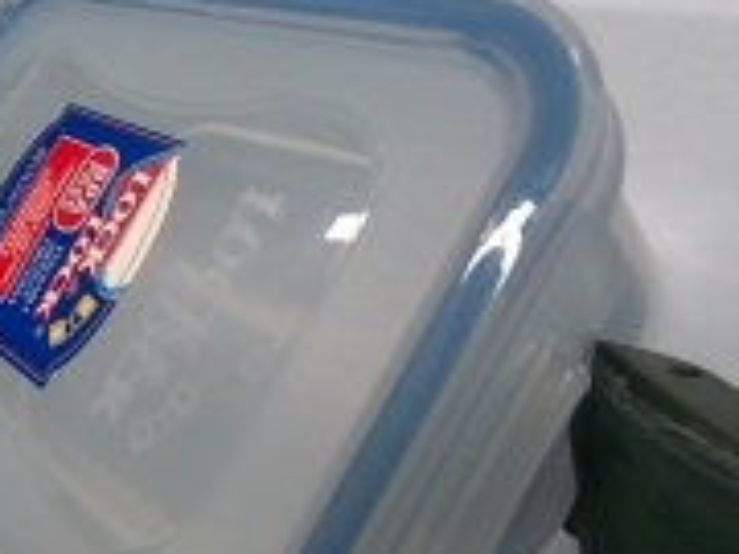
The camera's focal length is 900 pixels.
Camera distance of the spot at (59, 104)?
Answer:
13.2 cm.
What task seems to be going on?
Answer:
Possibly grasping a plastic food container
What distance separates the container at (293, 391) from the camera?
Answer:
8.9 cm.
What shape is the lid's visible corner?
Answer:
The corner is rounded.
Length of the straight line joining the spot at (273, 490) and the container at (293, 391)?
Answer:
1.0 cm.
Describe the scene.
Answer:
A translucent plastic container with a blue seal around its lid sits on a plain, pale surface. A blue and red sticker is on the lid, along with faint raised lettering. A dark gripper finger reaches in from the lower right, close to the container's side.
